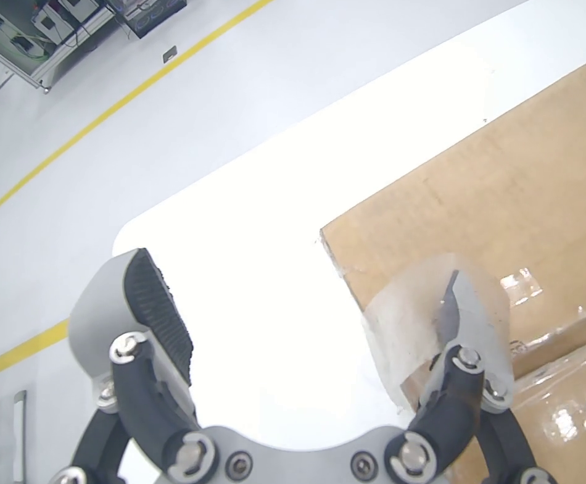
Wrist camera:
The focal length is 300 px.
Judging by depth only, is the surface at (440, 4) nearer to the viewer than the surface at (126, 113)? True or false?
True
What is the depth value of the surface at (432, 161)? (Unit: inches)
7.1 inches
What distance is the surface at (283, 181) from the camera at? (Unit: inches)
17.1 inches
what is distance between the surface at (437, 390) and the surface at (139, 178)
(Unit: inches)
73.2 inches
What's the range from the camera to the surface at (372, 199)? (Unit: inches)
7.4 inches
Compute the depth of the surface at (437, 390) in camera coordinates. (Unit: inches)
2.9 inches
